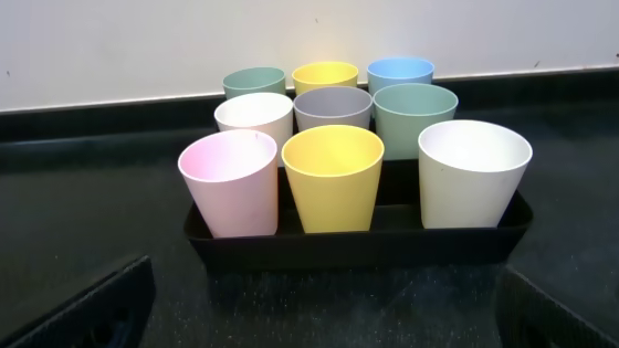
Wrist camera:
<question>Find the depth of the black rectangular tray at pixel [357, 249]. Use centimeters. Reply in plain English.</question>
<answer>The black rectangular tray at pixel [357, 249] lies at roughly 28.9 centimeters from the camera.</answer>
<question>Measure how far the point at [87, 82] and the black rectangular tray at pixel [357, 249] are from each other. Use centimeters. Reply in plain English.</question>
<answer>A string stretched from the point at [87, 82] to the black rectangular tray at pixel [357, 249] would measure 52.2 centimeters.</answer>
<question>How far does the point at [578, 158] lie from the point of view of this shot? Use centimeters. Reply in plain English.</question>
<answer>From the lens, the point at [578, 158] is about 40.2 centimeters away.</answer>
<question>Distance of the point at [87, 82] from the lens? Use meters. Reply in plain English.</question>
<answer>The z-distance from the camera to the point at [87, 82] is 0.563 meters.</answer>
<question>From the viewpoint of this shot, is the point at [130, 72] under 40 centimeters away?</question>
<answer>no</answer>
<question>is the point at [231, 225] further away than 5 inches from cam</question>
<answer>yes</answer>
